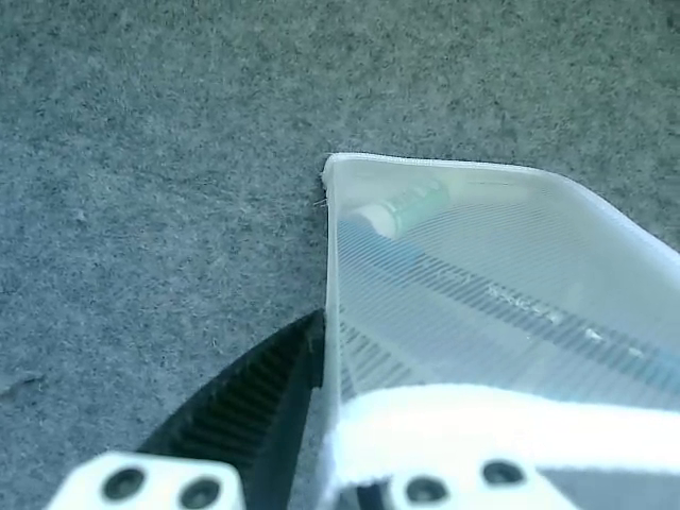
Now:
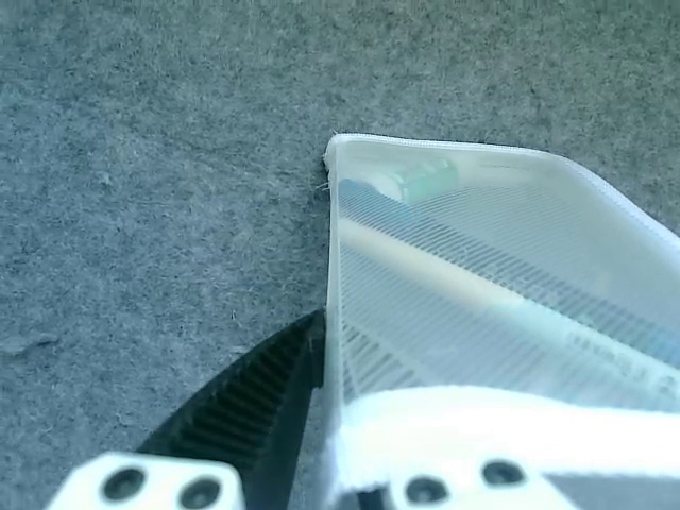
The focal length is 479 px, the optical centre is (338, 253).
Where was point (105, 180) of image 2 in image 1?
[80, 216]
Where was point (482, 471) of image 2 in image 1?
on the gripper
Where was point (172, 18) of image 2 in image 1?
[136, 54]
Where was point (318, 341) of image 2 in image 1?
on the gripper
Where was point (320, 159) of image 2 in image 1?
[290, 183]
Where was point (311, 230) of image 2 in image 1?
[286, 253]
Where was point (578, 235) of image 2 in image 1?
[547, 244]
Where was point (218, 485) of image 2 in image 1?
on the gripper
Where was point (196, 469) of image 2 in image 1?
on the gripper
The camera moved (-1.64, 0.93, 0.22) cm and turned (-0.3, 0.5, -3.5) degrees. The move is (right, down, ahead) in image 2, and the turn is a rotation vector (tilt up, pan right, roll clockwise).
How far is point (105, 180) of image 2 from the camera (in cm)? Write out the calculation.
Same point in image 1: (80, 216)
Lens distortion: small
With the camera's turn undone = (80, 216) rotated by (0.3, -0.5, 3.5) degrees = (77, 197)
Shift in x = 77 - 105 = -28 px
Pixels from centre = 77 - 338 = -261 px
Depth = (focal length * move right - pixels from centre * move ahead) / shift = (479 * (-1.64) - (-261) * 0.22) / (-28) = (-785.56 - (-57.42)) / (-28) = -728.14 / (-28) = 26.0 cm
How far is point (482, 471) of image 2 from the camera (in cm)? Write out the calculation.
Same point in image 1: it moves with the camera, so can't triangulate
Depth: about 7.2 cm
